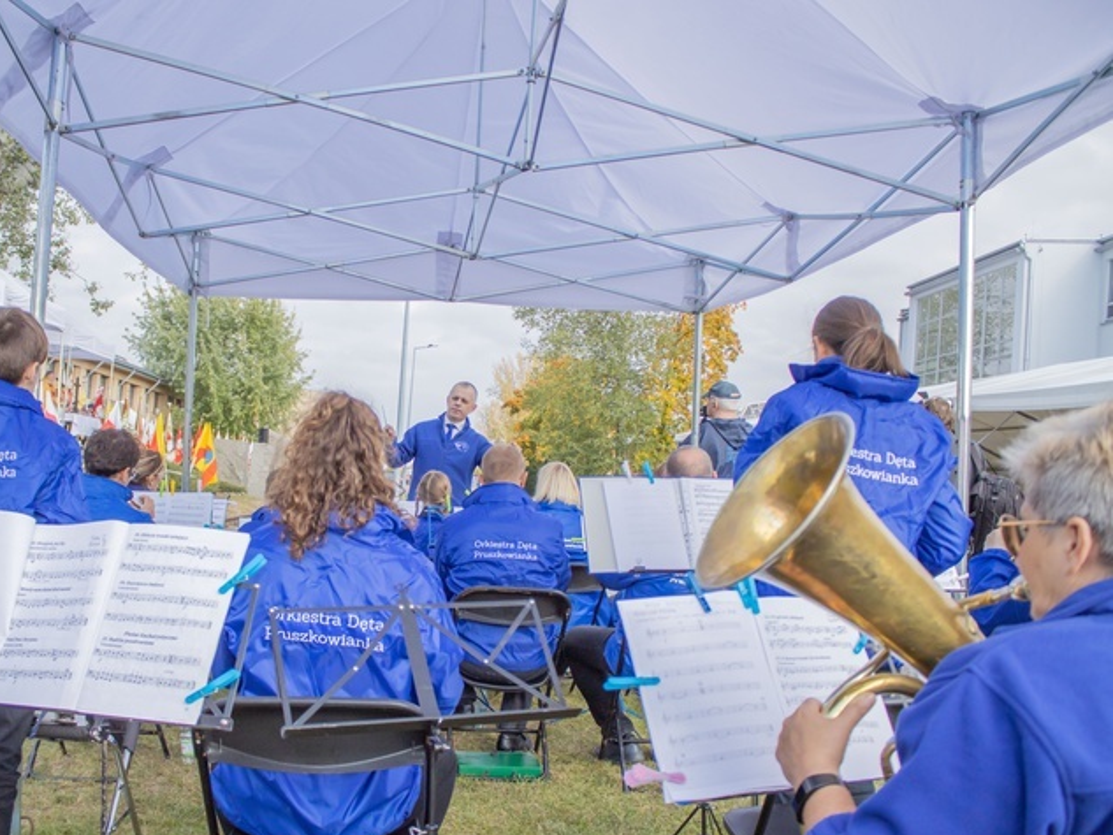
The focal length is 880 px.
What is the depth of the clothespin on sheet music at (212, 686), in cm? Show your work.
Opposite edges: (185, 703), (240, 673)
True size ≈ 13.2 cm
Size in pixels = sqrt((240 - 185)^2 + (703 - 673)^2) = 63 px
Distance from the camera = focal length * true size / size in pixels = 880 * 13.2 / 63 = 184.4 cm
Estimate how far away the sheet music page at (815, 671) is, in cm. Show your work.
Opposite edges: (800, 598), (846, 781)
True size ≈ 40.9 cm
Size in pixels = sqrt((846 - 800)^2 + (781 - 598)^2) = 189 px
Distance from the camera = focal length * true size / size in pixels = 880 * 40.9 / 189 = 190.4 cm
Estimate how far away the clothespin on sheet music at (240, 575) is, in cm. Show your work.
Opposite edges: (221, 594), (264, 557)
True size ≈ 12.9 cm
Size in pixels = sqrt((264 - 221)^2 + (594 - 557)^2) = 57 px
Distance from the camera = focal length * true size / size in pixels = 880 * 12.9 / 57 = 199.2 cm
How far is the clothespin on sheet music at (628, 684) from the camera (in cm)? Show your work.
Opposite edges: (604, 683), (660, 683)
True size ≈ 11.4 cm
Size in pixels = 660 - 604 = 56 px
Distance from the camera = focal length * true size / size in pixels = 880 * 11.4 / 56 = 179.1 cm
